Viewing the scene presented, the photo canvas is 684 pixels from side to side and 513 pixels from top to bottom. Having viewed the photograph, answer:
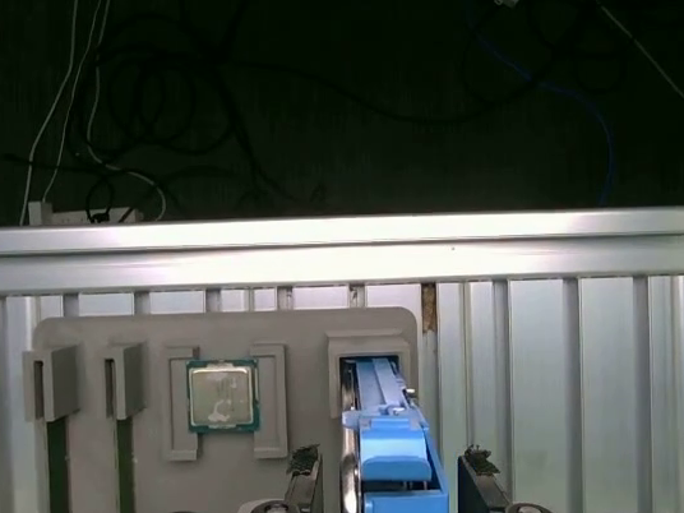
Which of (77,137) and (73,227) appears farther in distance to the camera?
(77,137)

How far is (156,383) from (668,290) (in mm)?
287

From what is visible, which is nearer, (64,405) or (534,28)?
(64,405)

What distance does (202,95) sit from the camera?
3.716 feet

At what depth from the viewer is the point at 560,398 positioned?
27.8 centimetres

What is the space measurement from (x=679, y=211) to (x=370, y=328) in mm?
186

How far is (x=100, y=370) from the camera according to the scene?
0.865ft

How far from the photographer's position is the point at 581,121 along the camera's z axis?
3.729 feet

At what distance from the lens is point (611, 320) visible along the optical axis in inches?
10.98

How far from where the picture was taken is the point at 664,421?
0.28m

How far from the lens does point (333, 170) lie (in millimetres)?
1126

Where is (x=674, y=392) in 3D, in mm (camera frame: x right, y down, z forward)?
(188, 77, 278)

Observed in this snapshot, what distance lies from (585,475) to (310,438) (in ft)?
0.51

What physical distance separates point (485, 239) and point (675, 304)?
0.376ft

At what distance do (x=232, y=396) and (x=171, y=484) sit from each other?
6.4 cm

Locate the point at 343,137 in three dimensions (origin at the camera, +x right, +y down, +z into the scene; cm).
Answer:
(0.4, -26.4, 112.9)

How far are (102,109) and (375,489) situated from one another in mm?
1210

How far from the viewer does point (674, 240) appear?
0.28m

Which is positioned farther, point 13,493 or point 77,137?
point 77,137

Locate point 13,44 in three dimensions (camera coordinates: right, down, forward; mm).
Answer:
(-739, -477, 1150)

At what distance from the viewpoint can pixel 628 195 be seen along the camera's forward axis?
1.14 meters

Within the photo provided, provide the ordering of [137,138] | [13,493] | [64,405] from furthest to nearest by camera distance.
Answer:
[137,138], [13,493], [64,405]

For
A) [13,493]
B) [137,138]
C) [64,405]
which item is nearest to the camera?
[64,405]
